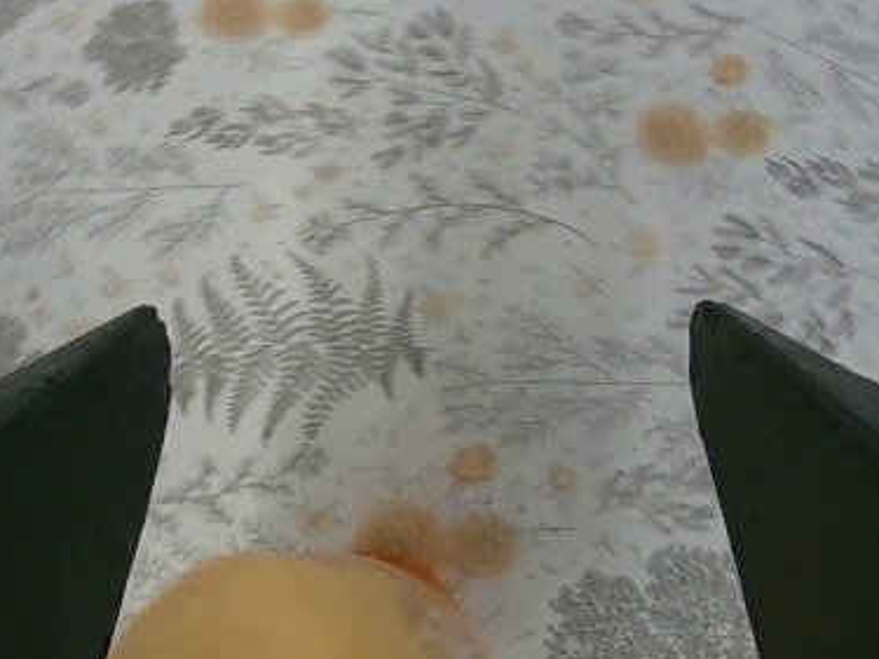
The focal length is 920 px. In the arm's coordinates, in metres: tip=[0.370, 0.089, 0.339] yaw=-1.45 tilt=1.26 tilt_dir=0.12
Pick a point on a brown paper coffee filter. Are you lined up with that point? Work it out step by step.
Brown paper coffee filter: at (371, 655)
Where the gripper would land if it went straight down: (448, 505)
Error right in the image ≈ -0.017 m
Error up in the image ≈ -0.053 m
Image right, in the arm's axes = (cos(yaw), sin(yaw)) = (cos(-1.45), sin(-1.45)) = (0.121, -0.993)
Image up, in the arm's axes = (-sin(yaw), cos(yaw)) = (0.993, 0.121)
Move = error right × image right + error up × image up = -0.017 × (0.121, -0.993) + (-0.053) × (0.993, 0.121) = (-0.055, 0.010) m
Goal = tip + move = (0.370, 0.089) + (-0.055, 0.010) = (0.315, 0.099) m
Distance to move = √((-0.055)² + 0.010²) = 0.056 m
Lined up (within 0.02 m)? 0.056 ≥ 0.02, so no
